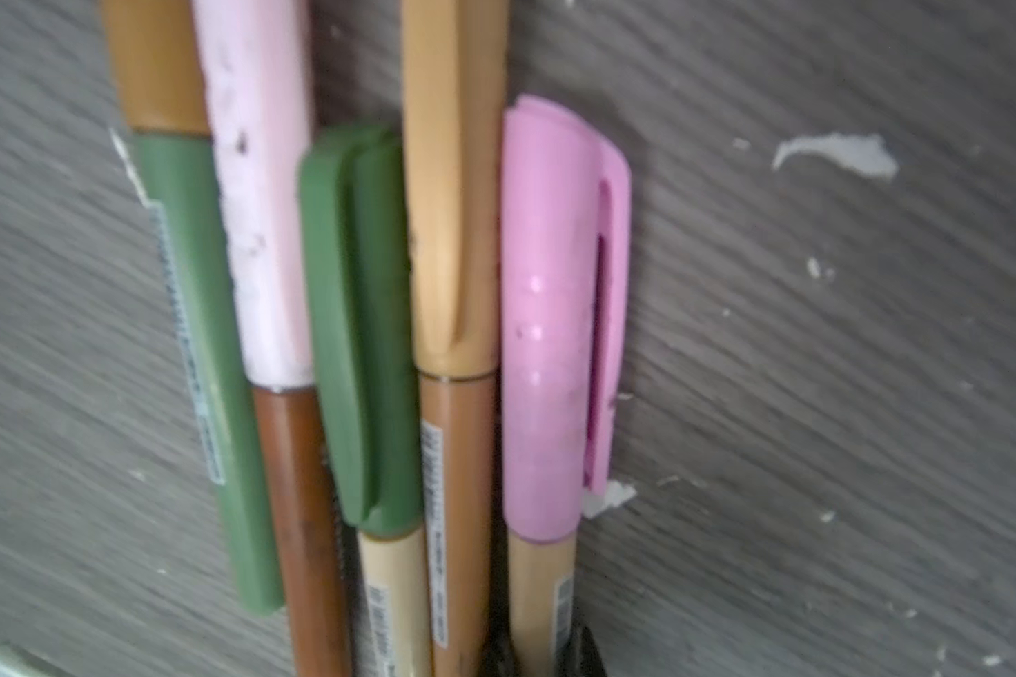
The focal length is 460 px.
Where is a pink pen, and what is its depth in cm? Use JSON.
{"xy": [566, 194], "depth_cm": 5.8}
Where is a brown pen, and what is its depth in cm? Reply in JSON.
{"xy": [248, 2], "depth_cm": 5.5}
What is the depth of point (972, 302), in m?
0.067
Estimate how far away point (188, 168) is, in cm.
6.2
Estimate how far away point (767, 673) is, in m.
0.092
